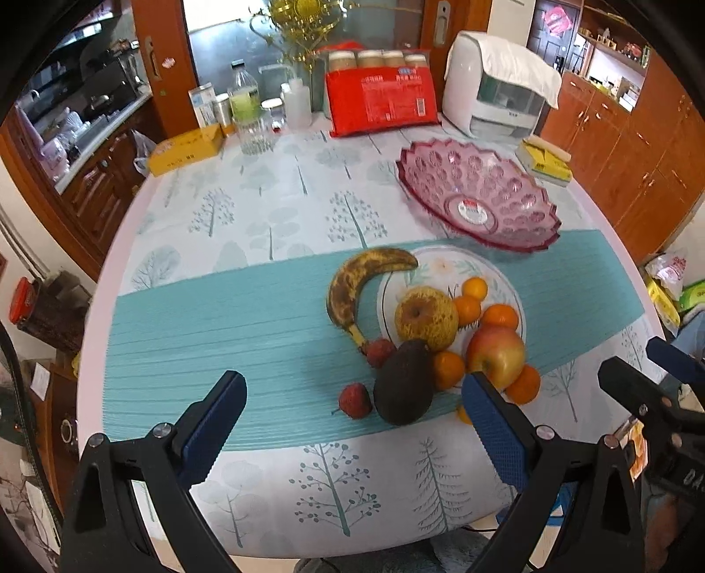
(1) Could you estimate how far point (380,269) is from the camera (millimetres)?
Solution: 323 mm
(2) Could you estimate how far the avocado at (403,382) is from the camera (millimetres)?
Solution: 219 mm
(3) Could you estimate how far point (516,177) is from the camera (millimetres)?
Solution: 394 mm
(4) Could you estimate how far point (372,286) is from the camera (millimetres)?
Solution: 333 mm
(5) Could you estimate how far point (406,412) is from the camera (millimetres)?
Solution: 216 mm
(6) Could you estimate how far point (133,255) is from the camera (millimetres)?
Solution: 358 mm
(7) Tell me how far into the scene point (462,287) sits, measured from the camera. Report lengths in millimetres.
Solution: 321 mm
